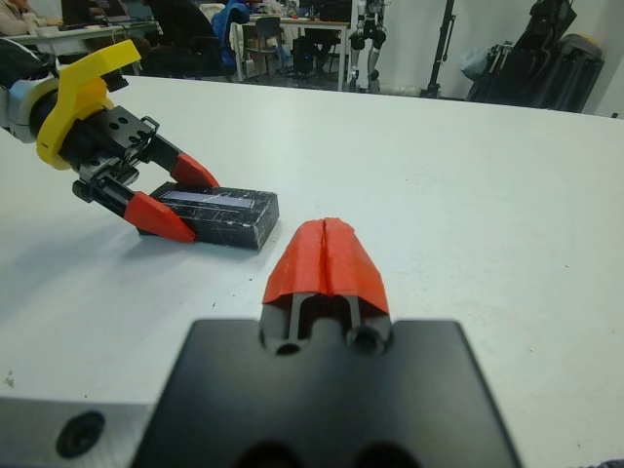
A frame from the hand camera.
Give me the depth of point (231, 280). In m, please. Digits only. 0.212
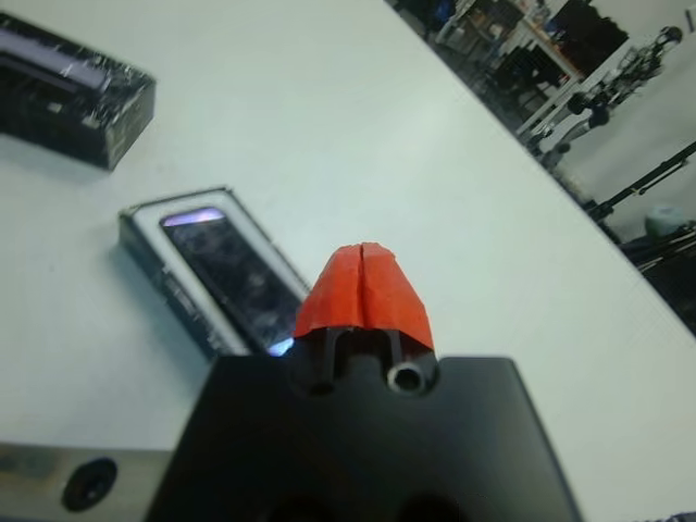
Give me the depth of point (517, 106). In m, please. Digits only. 3.216
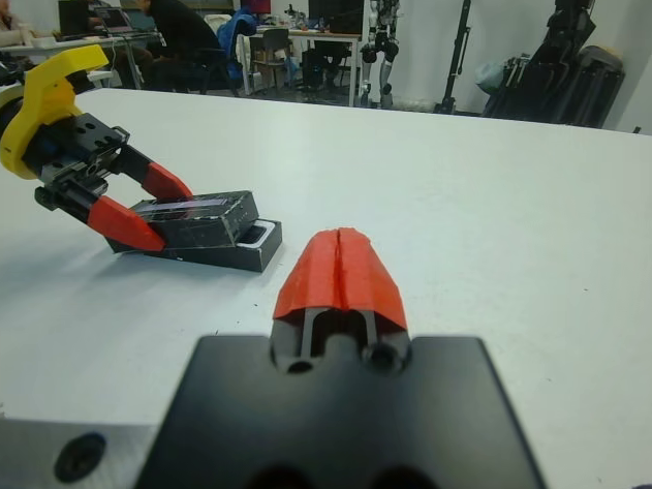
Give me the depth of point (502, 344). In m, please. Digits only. 0.187
